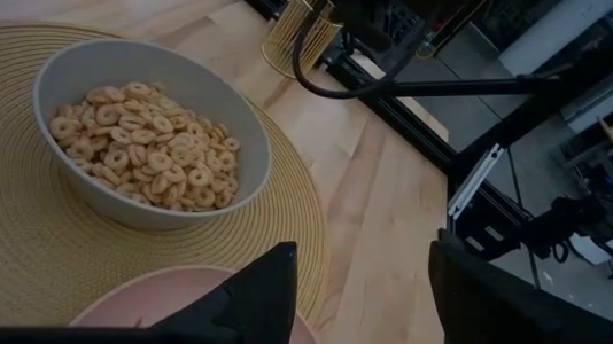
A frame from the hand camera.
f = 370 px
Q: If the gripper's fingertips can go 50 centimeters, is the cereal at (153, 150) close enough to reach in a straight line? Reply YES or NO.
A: YES
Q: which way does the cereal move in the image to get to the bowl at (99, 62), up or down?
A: Up
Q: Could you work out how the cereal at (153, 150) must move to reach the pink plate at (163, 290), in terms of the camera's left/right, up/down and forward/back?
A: Right: 1.3 centimeters, down: 10.0 centimeters, back: 1.2 centimeters
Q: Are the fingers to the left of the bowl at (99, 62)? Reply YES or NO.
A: NO
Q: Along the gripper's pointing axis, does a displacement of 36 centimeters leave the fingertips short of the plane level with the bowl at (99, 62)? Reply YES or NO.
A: NO
